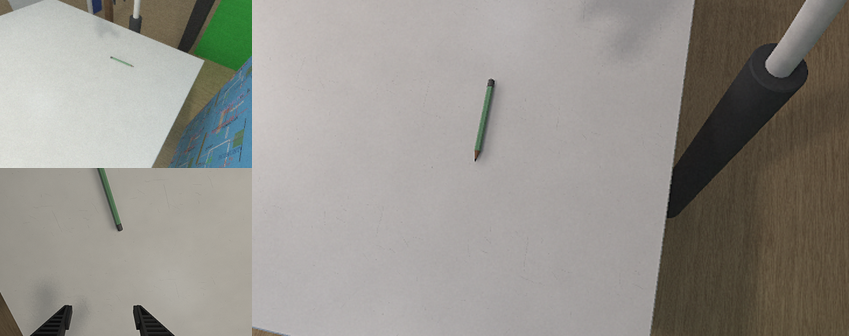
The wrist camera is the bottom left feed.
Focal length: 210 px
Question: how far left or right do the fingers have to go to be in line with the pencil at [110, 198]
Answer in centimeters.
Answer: 1.3 cm to the right.

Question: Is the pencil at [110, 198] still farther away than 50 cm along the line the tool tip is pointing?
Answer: No.

